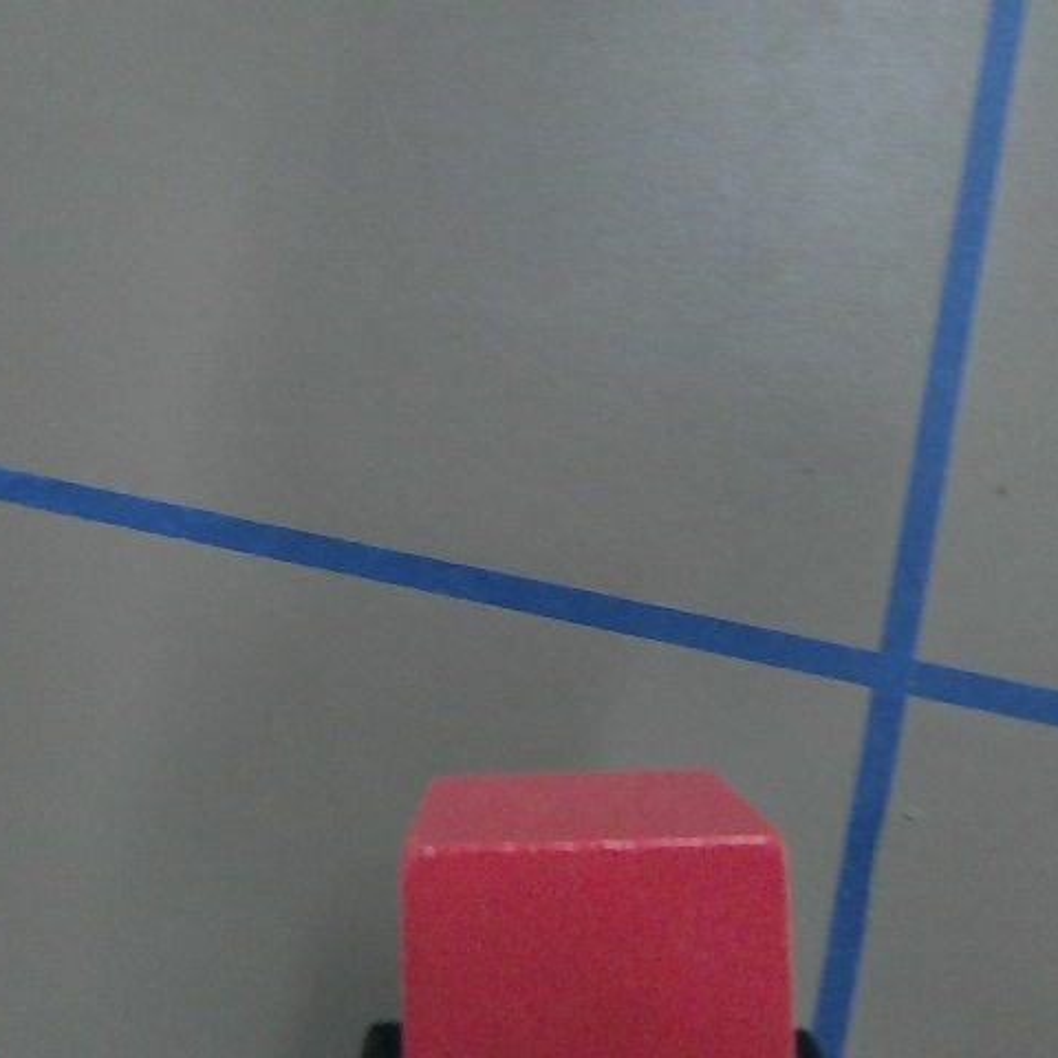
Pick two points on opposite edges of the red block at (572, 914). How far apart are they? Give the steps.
Real size ≈ 5.0 cm
Edge pixels: (404, 914), (787, 914)
Apparent size = 787 - 404 = 383 px
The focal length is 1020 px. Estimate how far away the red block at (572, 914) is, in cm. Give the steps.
Depth = focal length × real size / apparent size = 1020 × 5.0 / 383 = 13.3 cm
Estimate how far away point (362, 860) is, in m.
0.29
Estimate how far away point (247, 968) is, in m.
0.29
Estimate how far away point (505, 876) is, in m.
0.13
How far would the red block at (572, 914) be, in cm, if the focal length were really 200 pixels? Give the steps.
Depth = focal length × real size / apparent size = 200 × 5.0 / 383 = 2.6 cm
